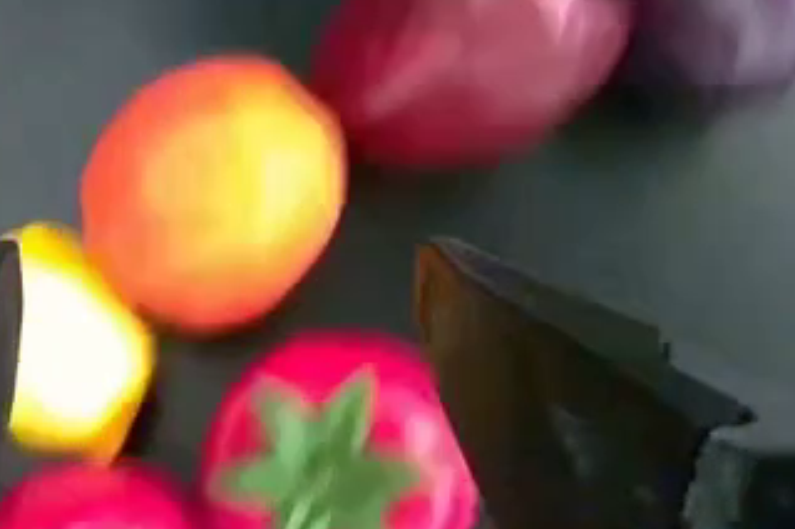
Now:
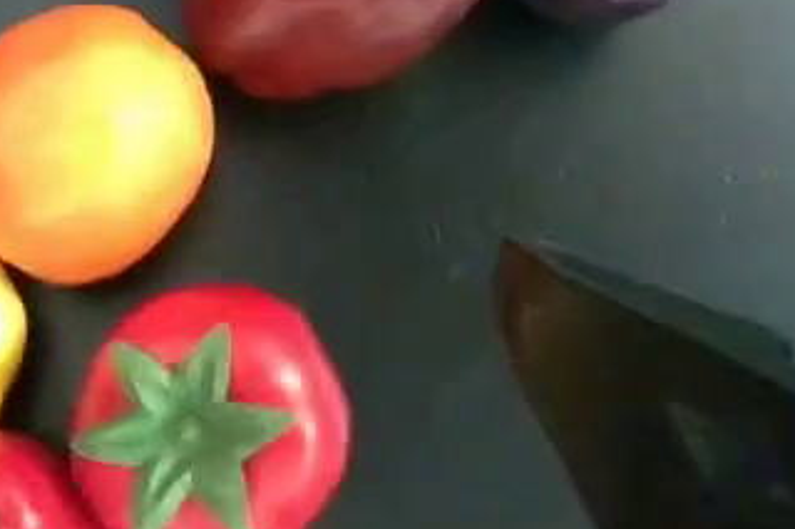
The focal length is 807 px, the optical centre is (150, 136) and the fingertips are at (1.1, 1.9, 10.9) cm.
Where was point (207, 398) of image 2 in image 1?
[347, 442]
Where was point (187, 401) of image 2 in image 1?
[327, 444]
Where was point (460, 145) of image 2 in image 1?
[574, 220]
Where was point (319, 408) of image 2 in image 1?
[450, 461]
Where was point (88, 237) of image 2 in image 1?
[223, 287]
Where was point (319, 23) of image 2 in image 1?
[451, 97]
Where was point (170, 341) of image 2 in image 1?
[303, 388]
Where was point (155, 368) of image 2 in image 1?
[293, 411]
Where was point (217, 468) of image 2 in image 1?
[356, 511]
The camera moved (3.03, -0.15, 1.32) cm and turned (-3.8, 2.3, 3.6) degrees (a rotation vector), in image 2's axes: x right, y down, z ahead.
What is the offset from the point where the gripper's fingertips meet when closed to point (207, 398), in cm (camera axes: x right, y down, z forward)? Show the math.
In image 1: (347, 442)
Lens distortion: small
With the camera's turn undone = (347, 442) rotated by (3.8, -2.3, -3.6) degrees = (326, 368)
Disparity in x = 326 − 207 = 119 px
Pixels from centre = 326 − 150 = 176 px
Depth = (focal length × move right − pixels from centre × move ahead) / disparity = (807 × 3.03 − 176 × 1.32) / 119 = (2445.21 − 232.32) / 119 = 2212.89 / 119 = 18.6 cm
Right of the camera = (x − centre x) × depth / focal length = (207 − 150) × 18.6 / 807 = 1.3 cm
Down from the camera = (y − centre y) × depth / focal length = (398 − 136) × 18.6 / 807 = 6.0 cm
Offset = (right, down, depth) − fingertips = (1.3, 6.0, 18.6) − (1.1, 1.9, 10.9) = (0.2, 4.1, 7.7) cm
Between the fingers? no
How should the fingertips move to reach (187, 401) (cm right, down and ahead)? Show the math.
In image 1: (327, 444)
Lens distortion: small
With the camera's turn undone = (327, 444) rotated by (3.8, -2.3, -3.6) degrees = (307, 372)
Disparity in x = 307 − 187 = 120 px
Pixels from centre = 307 − 150 = 157 px
Depth = (focal length × move right − pixels from centre × move ahead) / disparity = (807 × 3.03 − 157 × 1.32) / 120 = (2445.21 − 207.24) / 120 = 2237.97 / 120 = 18.6 cm
Right of the camera = (x − centre x) × depth / focal length = (187 − 150) × 18.6 / 807 = 0.9 cm
Down from the camera = (y − centre y) × depth / focal length = (401 − 136) × 18.6 / 807 = 6.1 cm
Offset = (right, down, depth) − fingertips = (0.9, 6.1, 18.6) − (1.1, 1.9, 10.9) = (-0.2, 4.2, 7.7) cm
Between the fingers? no
